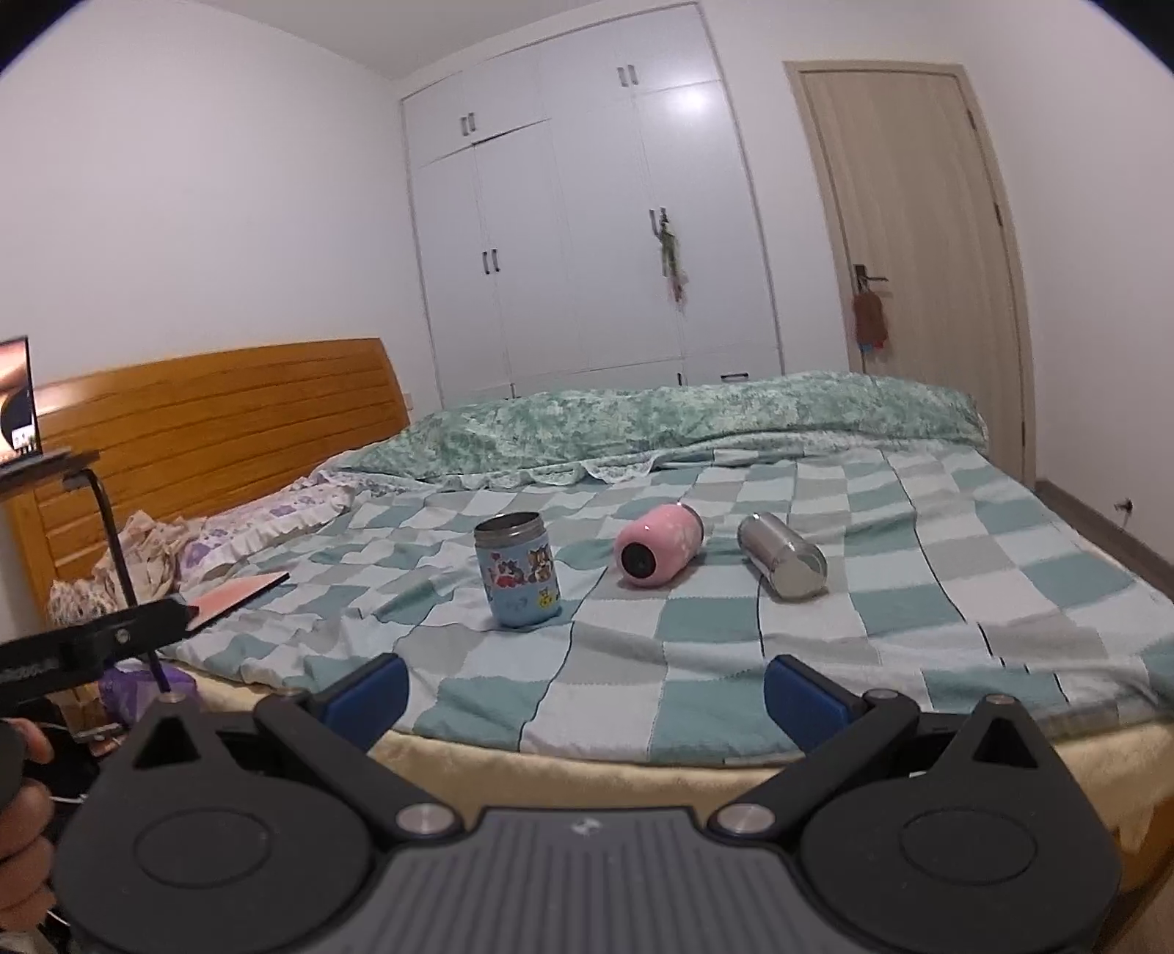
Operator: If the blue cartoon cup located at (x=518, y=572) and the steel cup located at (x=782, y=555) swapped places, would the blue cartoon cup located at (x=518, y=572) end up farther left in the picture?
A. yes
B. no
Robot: B
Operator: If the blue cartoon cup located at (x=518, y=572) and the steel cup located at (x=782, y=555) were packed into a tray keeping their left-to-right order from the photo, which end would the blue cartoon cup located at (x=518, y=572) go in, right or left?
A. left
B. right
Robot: A
